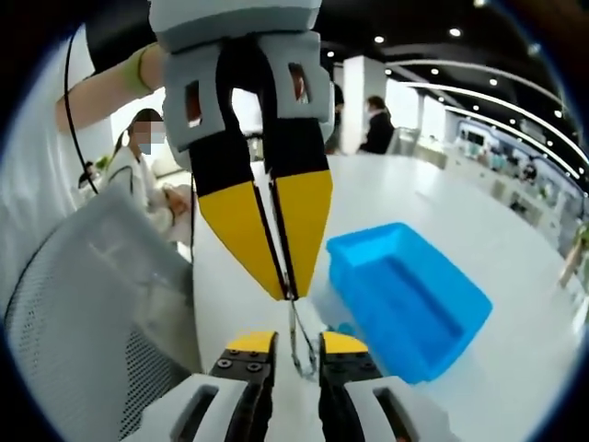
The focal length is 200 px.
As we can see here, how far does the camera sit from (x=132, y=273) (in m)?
0.16

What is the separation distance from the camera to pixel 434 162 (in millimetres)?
2380

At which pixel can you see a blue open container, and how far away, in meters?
(409,305), 0.188 meters

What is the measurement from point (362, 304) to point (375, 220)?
0.23 m

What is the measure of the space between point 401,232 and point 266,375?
0.24 metres

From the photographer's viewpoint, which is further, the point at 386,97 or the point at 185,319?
the point at 386,97

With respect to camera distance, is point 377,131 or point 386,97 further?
point 386,97

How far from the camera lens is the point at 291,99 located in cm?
6.2

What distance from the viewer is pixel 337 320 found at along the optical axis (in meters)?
0.18

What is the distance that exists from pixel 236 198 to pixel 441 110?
6.94 metres

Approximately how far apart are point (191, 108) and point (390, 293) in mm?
247

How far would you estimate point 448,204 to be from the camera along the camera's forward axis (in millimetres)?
433

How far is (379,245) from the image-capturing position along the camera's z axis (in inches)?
9.34

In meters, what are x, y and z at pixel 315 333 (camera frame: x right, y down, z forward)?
(0.018, 0.096, 0.174)

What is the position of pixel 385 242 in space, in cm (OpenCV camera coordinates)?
(11.6, 0.9, 23.8)

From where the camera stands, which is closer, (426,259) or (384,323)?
(384,323)

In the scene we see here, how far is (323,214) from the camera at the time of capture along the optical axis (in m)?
0.07

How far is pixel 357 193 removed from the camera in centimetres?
45.9
